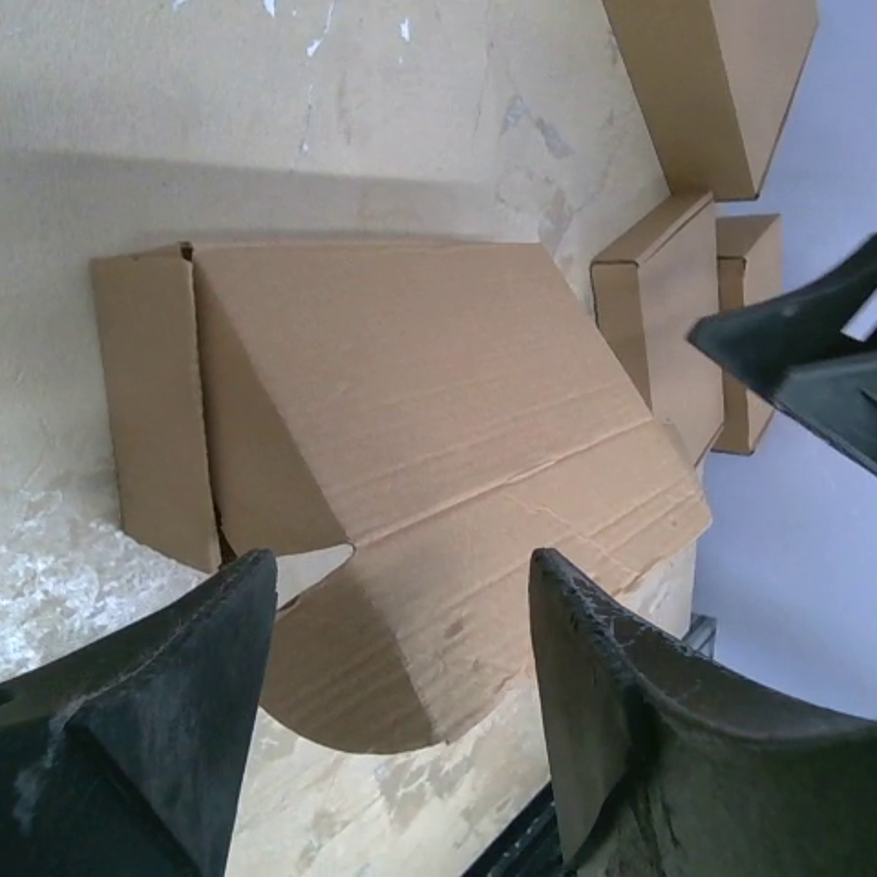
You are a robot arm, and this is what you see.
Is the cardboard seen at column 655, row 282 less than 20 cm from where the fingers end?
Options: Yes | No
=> No
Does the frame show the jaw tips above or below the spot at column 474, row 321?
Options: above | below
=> below
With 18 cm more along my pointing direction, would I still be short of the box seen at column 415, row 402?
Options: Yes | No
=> No
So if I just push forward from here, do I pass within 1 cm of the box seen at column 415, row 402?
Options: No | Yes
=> No
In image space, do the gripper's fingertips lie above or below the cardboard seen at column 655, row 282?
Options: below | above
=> below
